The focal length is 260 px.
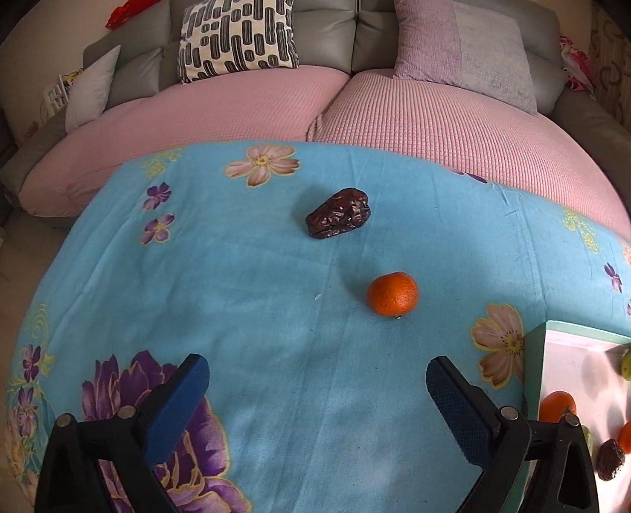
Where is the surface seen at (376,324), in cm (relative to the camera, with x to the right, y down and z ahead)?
(4.3, 4.8, 17.8)

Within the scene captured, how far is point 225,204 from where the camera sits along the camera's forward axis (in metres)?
0.255

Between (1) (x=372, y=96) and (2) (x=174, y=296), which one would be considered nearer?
(2) (x=174, y=296)

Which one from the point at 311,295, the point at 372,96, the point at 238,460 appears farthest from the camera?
the point at 372,96

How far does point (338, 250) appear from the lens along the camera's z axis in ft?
0.710

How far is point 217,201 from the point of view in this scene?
10.17 inches

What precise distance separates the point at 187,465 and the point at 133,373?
84 millimetres

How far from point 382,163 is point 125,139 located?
22.92 inches

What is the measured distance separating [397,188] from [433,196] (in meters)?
0.039

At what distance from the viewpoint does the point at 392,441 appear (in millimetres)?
128

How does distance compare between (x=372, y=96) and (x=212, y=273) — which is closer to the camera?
(x=212, y=273)

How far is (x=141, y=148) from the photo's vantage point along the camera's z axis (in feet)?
1.386

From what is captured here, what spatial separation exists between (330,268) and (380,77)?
1.925 ft

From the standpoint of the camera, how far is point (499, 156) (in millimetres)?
308

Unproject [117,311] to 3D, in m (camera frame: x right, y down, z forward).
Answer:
(-0.183, 0.046, 0.188)

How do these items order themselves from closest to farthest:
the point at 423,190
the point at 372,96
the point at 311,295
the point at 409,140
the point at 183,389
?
the point at 183,389 < the point at 311,295 < the point at 423,190 < the point at 409,140 < the point at 372,96

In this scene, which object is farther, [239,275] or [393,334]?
[239,275]

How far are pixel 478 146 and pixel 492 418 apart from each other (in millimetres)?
393

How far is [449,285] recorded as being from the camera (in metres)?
0.191

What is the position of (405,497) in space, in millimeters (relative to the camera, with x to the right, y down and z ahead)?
(57, 146, 102)

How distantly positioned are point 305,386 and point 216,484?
0.311ft

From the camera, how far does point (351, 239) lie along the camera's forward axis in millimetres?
222

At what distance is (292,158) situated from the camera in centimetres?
29.2
